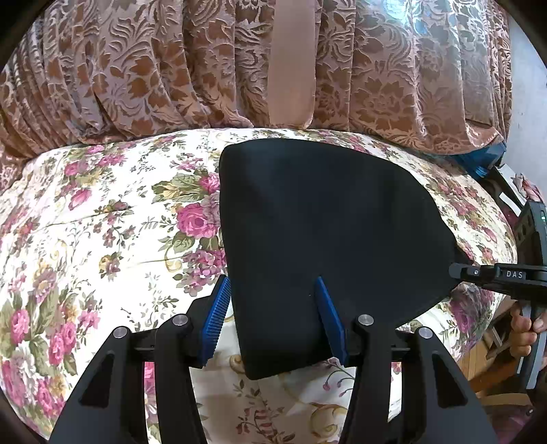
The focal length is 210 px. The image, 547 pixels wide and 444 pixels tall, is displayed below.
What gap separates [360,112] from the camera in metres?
0.525

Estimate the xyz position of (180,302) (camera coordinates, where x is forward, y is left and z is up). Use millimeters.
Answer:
(165, 82, -65)

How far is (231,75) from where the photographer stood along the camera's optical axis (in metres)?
0.346

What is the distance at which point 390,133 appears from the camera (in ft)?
1.775

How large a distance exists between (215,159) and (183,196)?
0.115 metres

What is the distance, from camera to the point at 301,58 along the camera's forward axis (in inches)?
13.27

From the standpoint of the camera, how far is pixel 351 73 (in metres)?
0.435

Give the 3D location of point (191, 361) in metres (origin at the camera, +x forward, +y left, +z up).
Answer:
(0.060, 0.029, -0.047)

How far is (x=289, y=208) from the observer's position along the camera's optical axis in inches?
6.70

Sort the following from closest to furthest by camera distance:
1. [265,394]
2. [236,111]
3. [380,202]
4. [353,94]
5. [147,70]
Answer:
[265,394] < [380,202] < [147,70] < [236,111] < [353,94]

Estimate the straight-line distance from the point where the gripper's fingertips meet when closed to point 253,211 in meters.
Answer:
0.062

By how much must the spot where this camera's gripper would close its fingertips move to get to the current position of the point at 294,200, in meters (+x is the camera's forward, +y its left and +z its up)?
(0.045, -0.018, 0.058)

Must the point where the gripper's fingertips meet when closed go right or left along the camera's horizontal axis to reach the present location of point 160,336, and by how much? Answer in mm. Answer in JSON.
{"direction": "left", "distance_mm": 42}

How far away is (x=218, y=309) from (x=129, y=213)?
22.3 cm

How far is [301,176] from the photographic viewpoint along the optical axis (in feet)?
0.633

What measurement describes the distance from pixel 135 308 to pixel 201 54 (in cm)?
46.4

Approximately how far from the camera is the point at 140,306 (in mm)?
154

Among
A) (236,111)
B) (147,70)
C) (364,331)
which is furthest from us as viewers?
(236,111)

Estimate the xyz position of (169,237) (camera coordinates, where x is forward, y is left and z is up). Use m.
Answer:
(0.214, 0.115, -0.010)

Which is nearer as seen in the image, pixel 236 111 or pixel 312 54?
pixel 312 54

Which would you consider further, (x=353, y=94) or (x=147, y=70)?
(x=353, y=94)

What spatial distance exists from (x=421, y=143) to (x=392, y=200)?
0.525 metres

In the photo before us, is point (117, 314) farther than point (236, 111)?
No

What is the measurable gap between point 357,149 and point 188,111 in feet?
1.404

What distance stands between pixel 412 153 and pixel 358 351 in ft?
2.428

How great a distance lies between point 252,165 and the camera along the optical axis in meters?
0.197

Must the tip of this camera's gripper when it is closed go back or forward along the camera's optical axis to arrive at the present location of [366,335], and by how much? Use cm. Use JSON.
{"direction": "back", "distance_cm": 6.6}
